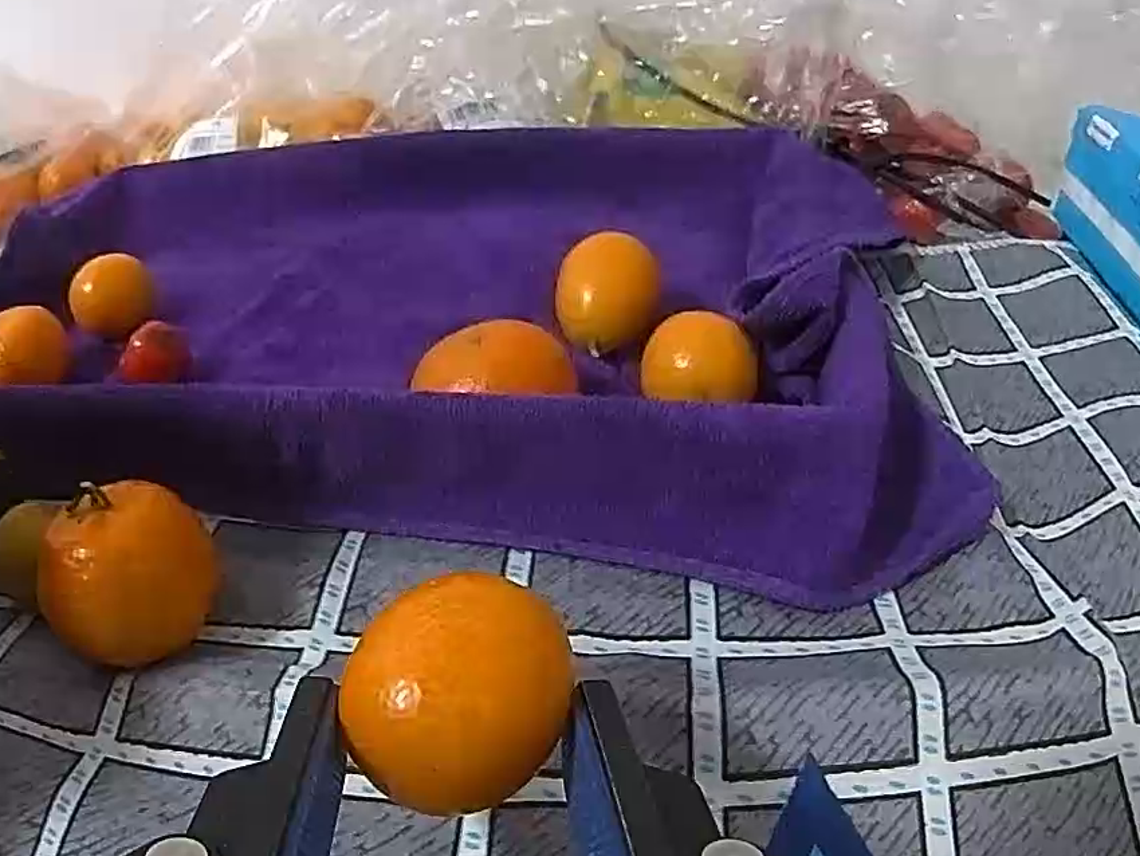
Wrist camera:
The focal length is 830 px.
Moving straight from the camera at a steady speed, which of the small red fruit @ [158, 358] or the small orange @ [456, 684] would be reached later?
The small red fruit.
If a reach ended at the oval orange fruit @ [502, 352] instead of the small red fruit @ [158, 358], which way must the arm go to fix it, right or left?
Left.
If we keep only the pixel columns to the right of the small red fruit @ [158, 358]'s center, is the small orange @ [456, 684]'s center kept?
Yes.
